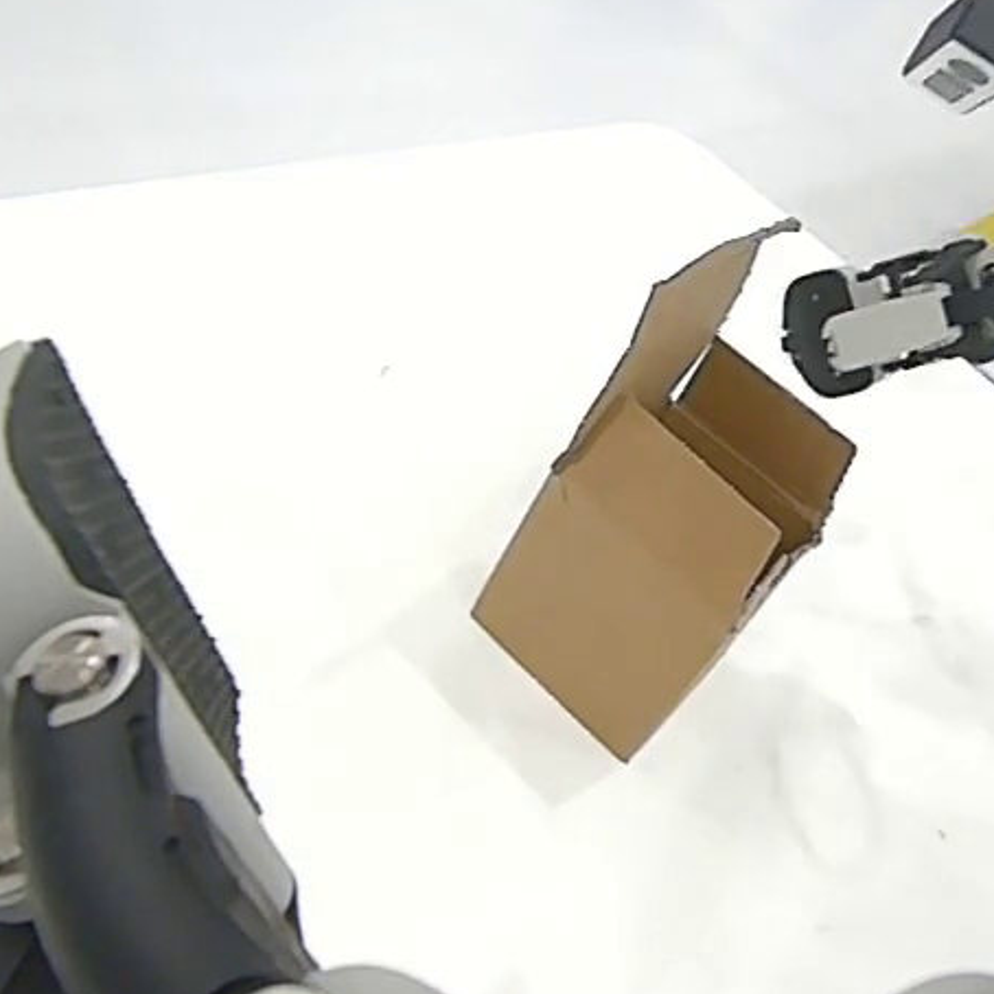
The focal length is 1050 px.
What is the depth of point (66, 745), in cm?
7.1
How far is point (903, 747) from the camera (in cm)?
44.7
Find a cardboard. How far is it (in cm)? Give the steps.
Location: (594, 600)
Edge pixels: (584, 419), (809, 547)
Span in the image = √((809 − 584)² + (547 − 419)²) = 259 px
Actual span ≈ 8.5 cm
Depth = focal length × actual span ÷ span in the image = 1050 × 8.5 ÷ 259 = 34.5 cm
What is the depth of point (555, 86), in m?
2.52
